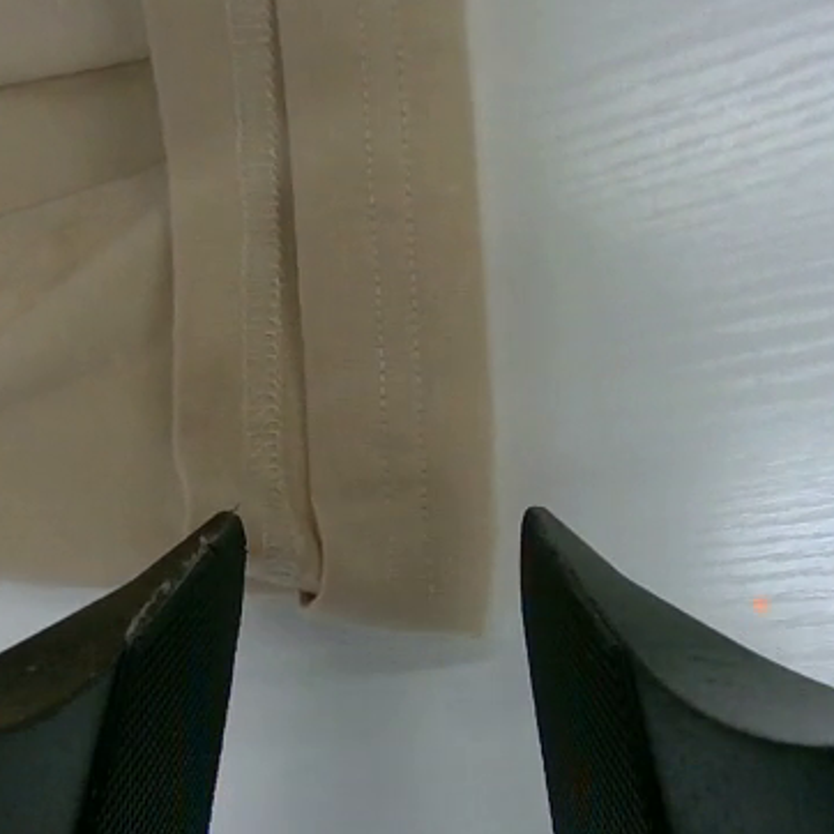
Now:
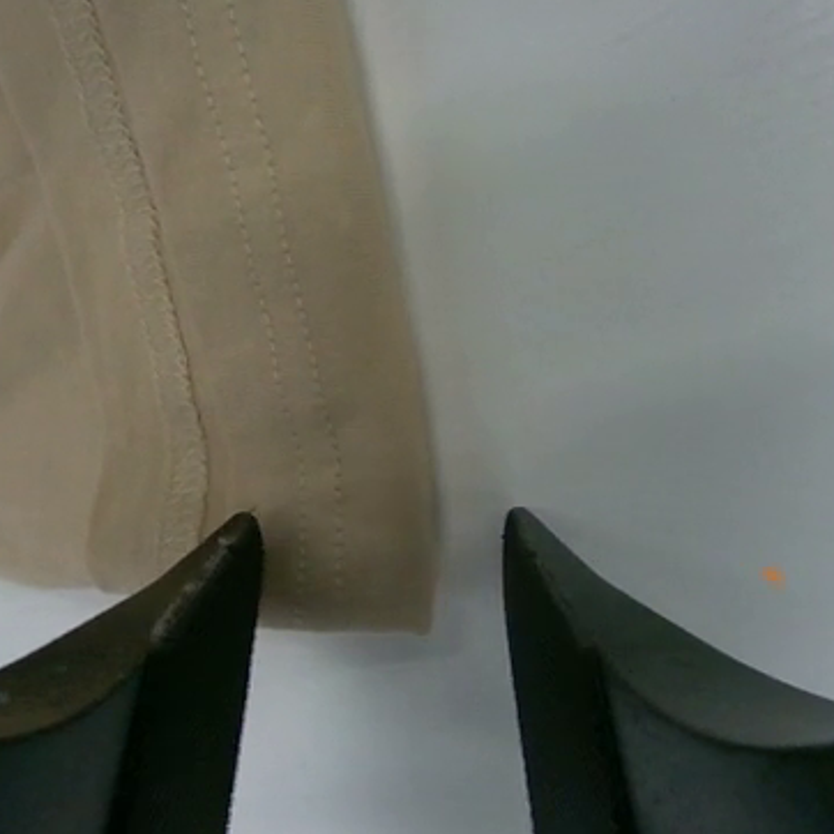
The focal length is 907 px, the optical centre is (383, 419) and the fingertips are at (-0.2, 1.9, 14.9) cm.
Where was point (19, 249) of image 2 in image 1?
[118, 254]
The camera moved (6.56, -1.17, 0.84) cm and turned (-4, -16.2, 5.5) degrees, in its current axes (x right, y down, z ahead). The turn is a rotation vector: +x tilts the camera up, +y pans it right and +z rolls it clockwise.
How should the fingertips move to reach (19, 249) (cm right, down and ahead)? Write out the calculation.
In image 1: (118, 254)
Lens distortion: small
With the camera's turn undone = (118, 254) rotated by (4, 16.2, -5.5) degrees = (363, 209)
Parallax in x = 363 − 19 = 344 px
Pixels from centre = 363 − 383 = -20 px
Depth = (focal length × move right − pixels from centre × move ahead) ÷ parallax = (907 × 6.56 − (-20) × 0.84) ÷ 344 = (5949.92 − (-16.8)) ÷ 344 = 5966.72 ÷ 344 = 17.3 cm
Right of the camera = (x − centre x) × depth ÷ focal length = (19 − 383) × 17.3 ÷ 907 = -6.9 cm
Down from the camera = (y − centre y) × depth ÷ focal length = (249 − 419) × 17.3 ÷ 907 = -3.2 cm
Offset = (right, down, depth) − fingertips = (-6.9, -3.2, 17.3) − (-0.2, 1.9, 14.9) = (-6.7, -5.1, 2.4) cm
Would closing now pinch that exact spot? no
